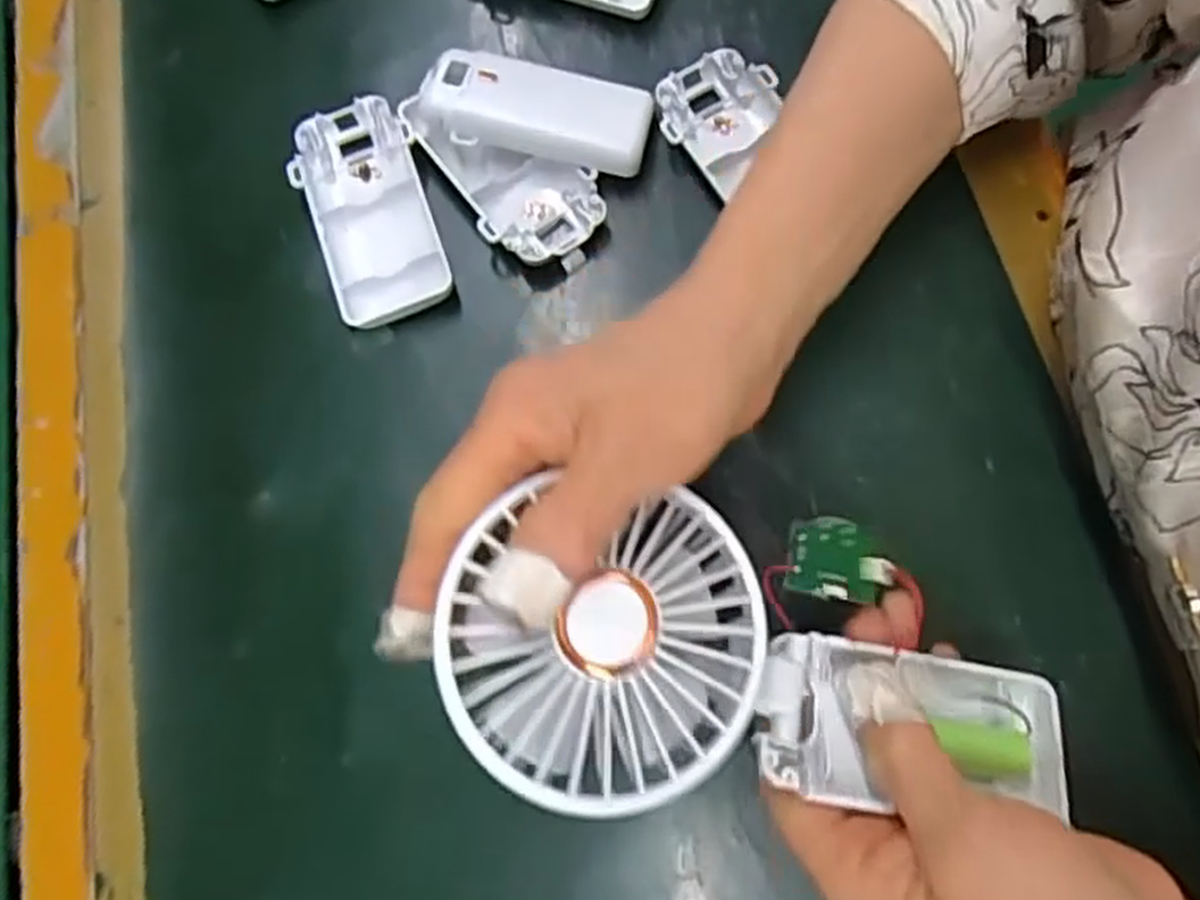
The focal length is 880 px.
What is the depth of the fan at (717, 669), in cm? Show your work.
Edges: (436, 685), (1054, 689)
Actual size: about 17.4 cm
Size in the image = sqrt((1054 - 436)^2 + (689 - 685)^2) = 618 px
Distance = focal length * actual size / size in the image = 880 * 17.4 / 618 = 24.8 cm
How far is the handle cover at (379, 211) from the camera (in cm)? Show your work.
Edges: (331, 112), (409, 318)
Actual size: about 8.9 cm
Size in the image = sqrt((409 - 331)^2 + (318 - 112)^2) = 220 px
Distance = focal length * actual size / size in the image = 880 * 8.9 / 220 = 35.6 cm
